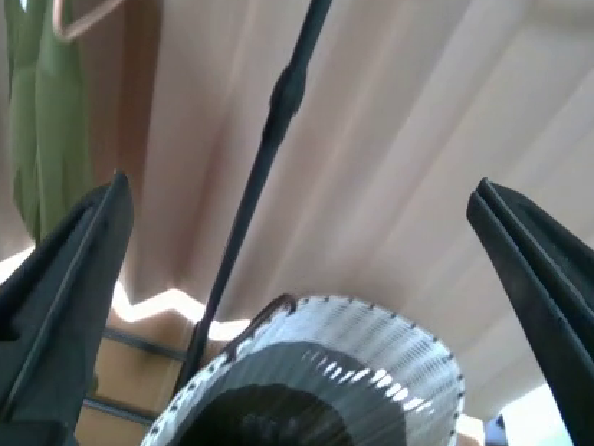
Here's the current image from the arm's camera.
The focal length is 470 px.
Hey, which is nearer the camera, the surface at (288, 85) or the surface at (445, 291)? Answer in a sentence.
Measured from the camera, the closer of the surface at (288, 85) and the surface at (445, 291) is the surface at (288, 85).
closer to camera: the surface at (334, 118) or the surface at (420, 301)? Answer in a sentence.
Of the surface at (334, 118) and the surface at (420, 301), the one in front from the camera's view is the surface at (334, 118).
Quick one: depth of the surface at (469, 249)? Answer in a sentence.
The distance between the lens and the surface at (469, 249) is 84.2 cm.
